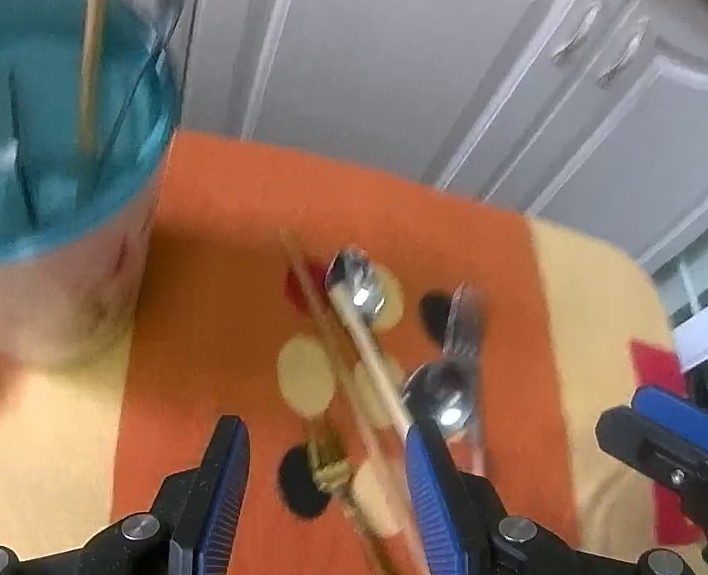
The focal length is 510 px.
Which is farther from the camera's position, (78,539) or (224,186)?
(224,186)

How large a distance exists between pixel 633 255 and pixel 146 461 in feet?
3.003

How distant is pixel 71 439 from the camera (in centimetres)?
19.8

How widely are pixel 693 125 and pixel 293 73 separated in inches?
22.00

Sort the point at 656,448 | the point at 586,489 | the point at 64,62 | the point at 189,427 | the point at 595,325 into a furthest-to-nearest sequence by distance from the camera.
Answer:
the point at 595,325 → the point at 586,489 → the point at 189,427 → the point at 64,62 → the point at 656,448

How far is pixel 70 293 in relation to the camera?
0.153 metres

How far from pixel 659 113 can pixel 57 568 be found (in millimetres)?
757

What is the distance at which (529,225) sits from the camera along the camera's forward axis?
1.248 feet

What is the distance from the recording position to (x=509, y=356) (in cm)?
30.8

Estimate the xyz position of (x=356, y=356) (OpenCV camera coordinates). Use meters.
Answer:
(0.002, 0.037, 0.270)

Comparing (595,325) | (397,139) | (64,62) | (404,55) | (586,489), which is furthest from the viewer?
(397,139)

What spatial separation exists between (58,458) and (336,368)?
0.146 meters

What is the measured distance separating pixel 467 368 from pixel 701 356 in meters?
0.781

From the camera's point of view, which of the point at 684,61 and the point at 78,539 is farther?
the point at 684,61

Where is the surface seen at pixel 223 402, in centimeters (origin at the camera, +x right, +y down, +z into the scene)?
(-6.2, 5.5, 23.4)

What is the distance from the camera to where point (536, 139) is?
64.7cm

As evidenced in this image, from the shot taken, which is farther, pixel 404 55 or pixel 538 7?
pixel 404 55

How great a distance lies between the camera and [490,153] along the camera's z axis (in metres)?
0.675

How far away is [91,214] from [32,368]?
0.122 meters

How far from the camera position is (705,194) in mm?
702

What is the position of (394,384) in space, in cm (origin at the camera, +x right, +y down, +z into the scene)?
(2.2, 5.2, 27.0)

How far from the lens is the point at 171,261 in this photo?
26.3cm

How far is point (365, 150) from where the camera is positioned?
0.682 m
